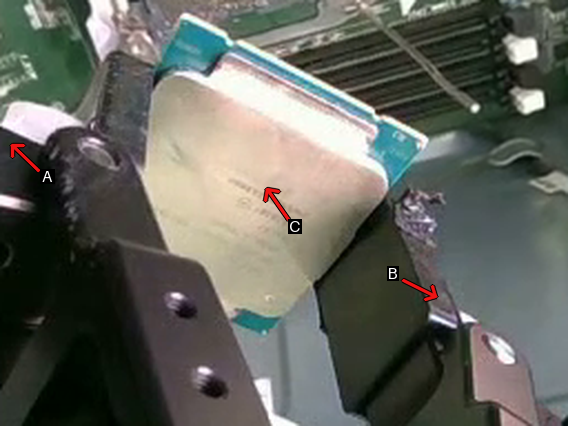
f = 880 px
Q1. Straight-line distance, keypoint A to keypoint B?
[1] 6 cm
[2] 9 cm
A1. 1

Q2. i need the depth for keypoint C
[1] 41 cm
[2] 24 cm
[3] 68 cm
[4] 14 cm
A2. 4

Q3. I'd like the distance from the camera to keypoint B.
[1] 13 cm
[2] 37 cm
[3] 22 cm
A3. 1

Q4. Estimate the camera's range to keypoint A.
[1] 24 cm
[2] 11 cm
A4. 2

